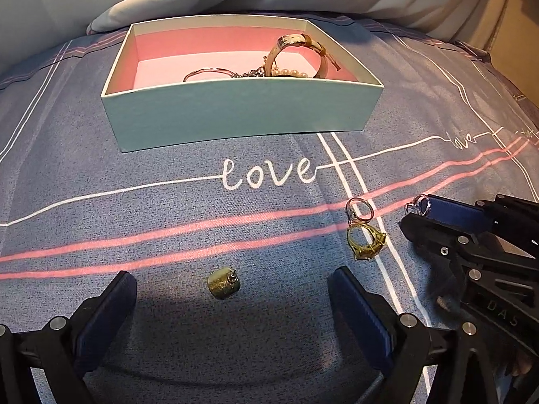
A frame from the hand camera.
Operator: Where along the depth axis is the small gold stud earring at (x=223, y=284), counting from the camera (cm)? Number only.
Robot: 11.1
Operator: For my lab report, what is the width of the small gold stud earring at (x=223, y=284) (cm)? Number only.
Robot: 1.6
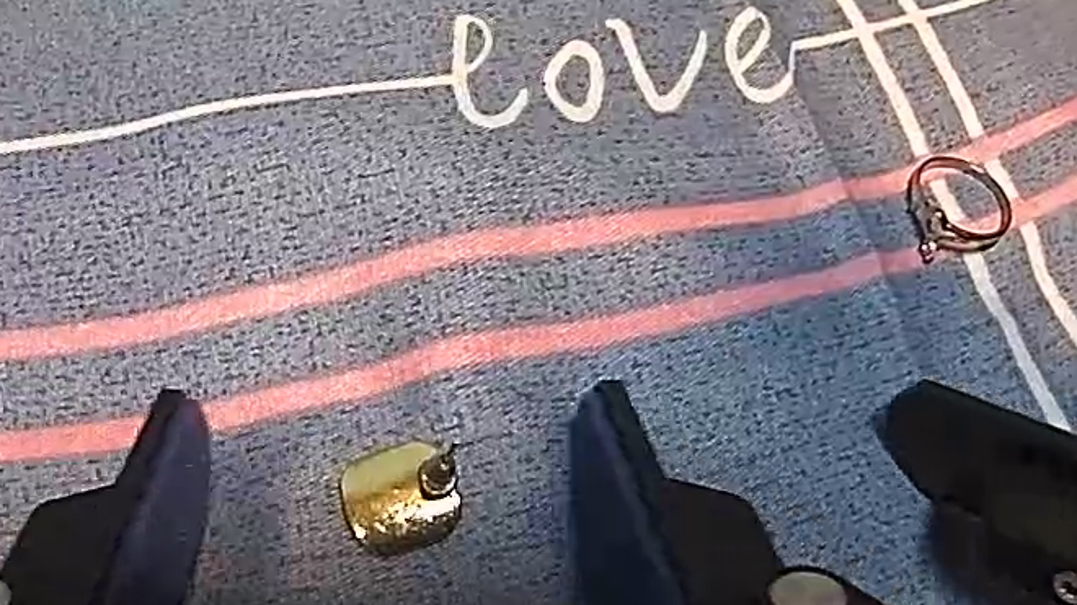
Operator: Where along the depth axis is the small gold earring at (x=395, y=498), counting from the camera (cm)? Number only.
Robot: 11.7
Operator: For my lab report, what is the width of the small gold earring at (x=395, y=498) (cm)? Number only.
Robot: 1.4
